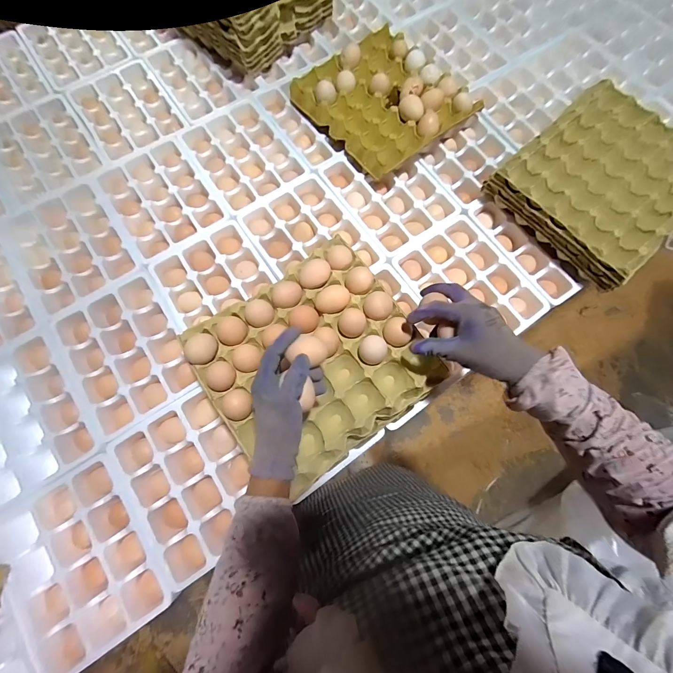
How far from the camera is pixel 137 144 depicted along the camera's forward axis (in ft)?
2.10

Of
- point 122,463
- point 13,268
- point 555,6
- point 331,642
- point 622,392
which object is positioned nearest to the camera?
point 331,642

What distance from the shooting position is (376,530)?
1.251ft

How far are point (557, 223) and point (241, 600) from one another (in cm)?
66.4

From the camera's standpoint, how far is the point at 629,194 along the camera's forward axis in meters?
0.53

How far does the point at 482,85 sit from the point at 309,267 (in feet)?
2.06

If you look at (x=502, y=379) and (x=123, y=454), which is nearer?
(x=502, y=379)

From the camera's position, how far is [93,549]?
1.501ft

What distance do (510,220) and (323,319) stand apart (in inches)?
16.72

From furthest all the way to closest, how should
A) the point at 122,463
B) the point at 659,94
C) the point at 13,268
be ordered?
the point at 659,94, the point at 13,268, the point at 122,463

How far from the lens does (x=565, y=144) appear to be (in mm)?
553

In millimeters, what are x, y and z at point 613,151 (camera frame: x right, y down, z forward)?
(477, -320, 546)

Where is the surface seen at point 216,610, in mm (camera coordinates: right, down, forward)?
(-103, 234, 270)

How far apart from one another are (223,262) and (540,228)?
56.9 cm

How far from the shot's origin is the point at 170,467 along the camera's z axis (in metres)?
0.49

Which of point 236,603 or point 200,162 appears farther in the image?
point 200,162

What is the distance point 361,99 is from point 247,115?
0.825ft

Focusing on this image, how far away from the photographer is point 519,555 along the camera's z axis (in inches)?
9.31

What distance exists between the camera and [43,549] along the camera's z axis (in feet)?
1.52

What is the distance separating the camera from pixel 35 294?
21.86 inches

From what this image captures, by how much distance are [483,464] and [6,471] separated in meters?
1.43

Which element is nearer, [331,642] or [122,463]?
[331,642]

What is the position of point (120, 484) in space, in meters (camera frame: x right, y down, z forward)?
(-0.326, 0.224, 0.477)
